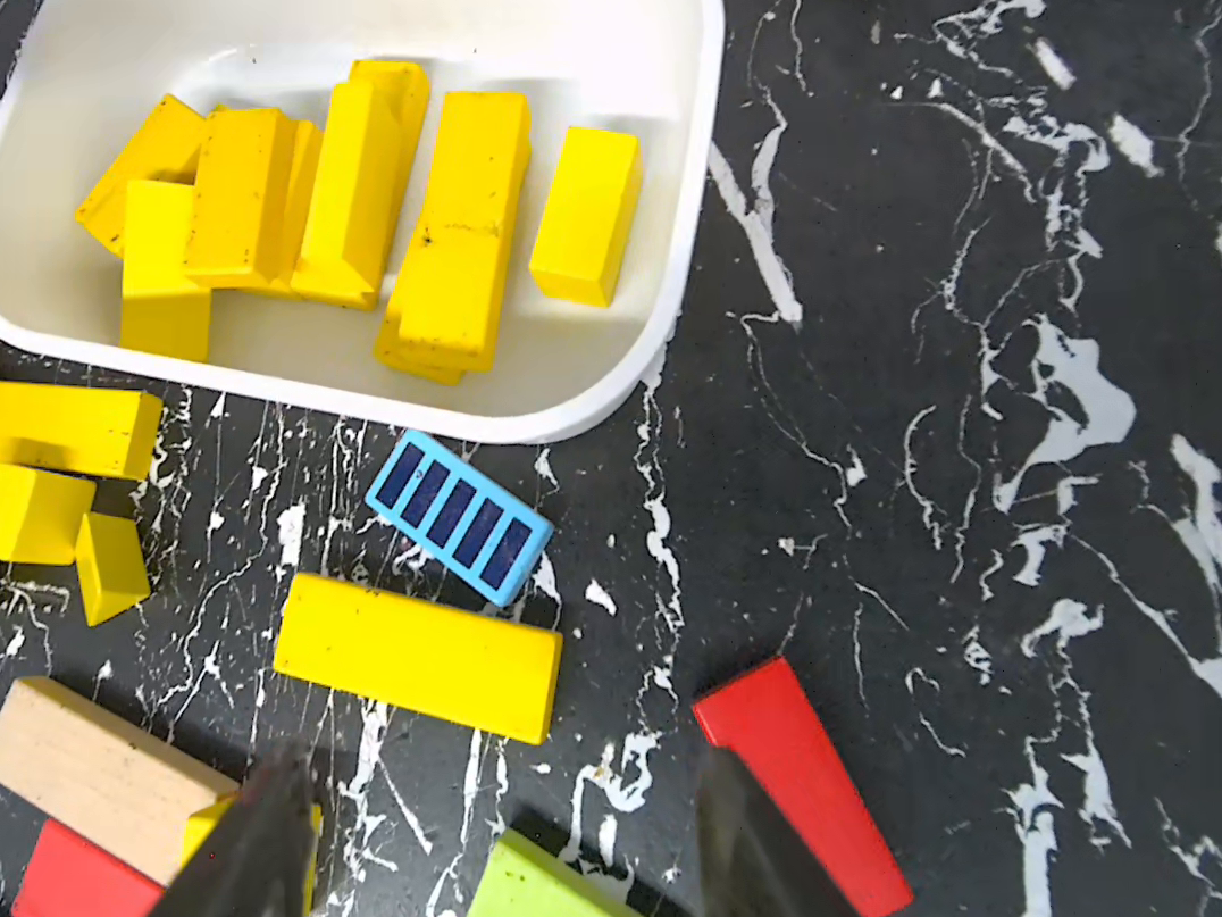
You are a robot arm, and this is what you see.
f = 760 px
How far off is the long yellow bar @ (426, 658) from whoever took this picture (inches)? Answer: 9.4 in
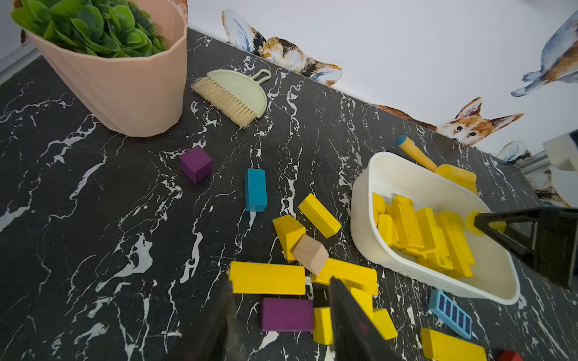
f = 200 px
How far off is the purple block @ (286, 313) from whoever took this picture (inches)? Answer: 8.7 in
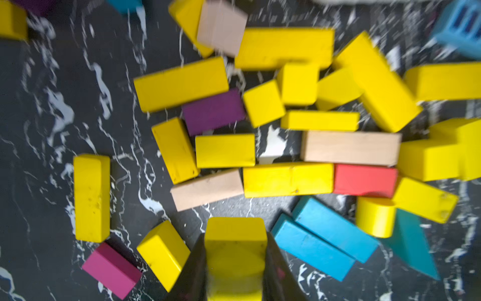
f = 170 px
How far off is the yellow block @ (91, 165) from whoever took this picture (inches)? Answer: 6.9 in
